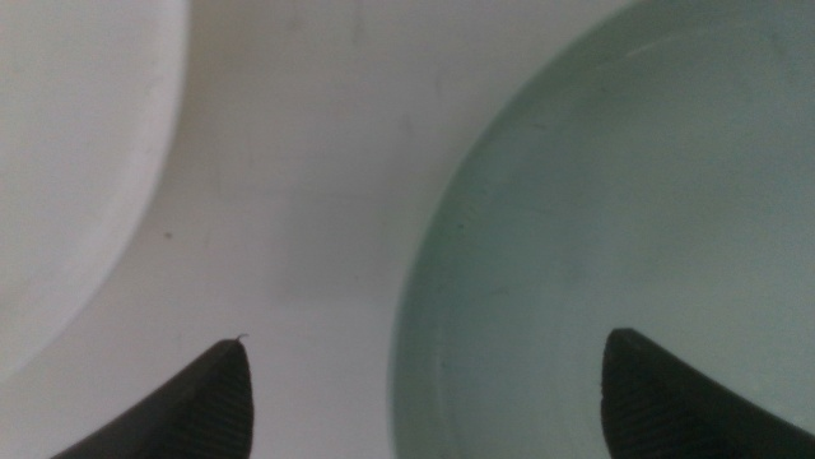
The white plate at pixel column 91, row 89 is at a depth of 13.2 cm.
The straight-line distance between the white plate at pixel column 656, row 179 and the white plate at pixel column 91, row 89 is 13.7 cm.
